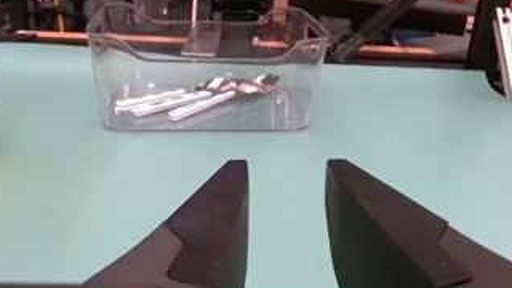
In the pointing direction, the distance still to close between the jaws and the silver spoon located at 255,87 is 41.4 centimetres.
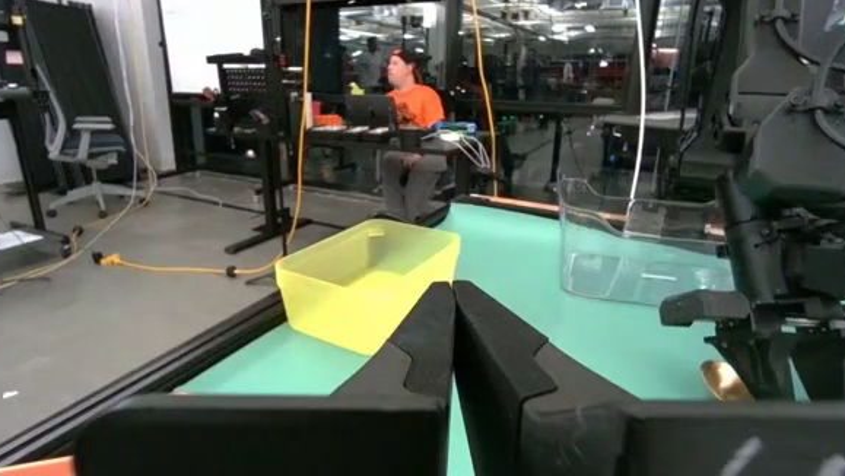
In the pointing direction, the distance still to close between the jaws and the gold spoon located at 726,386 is 20.5 centimetres.
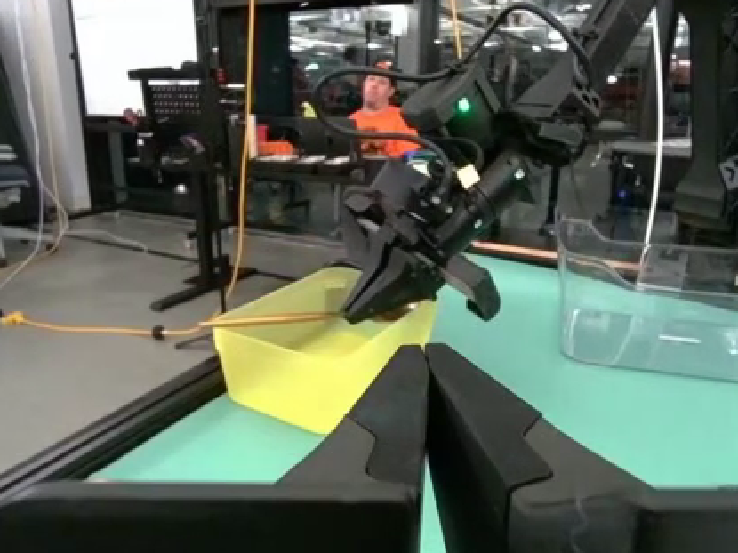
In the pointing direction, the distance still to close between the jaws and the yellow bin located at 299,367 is 26.7 centimetres.
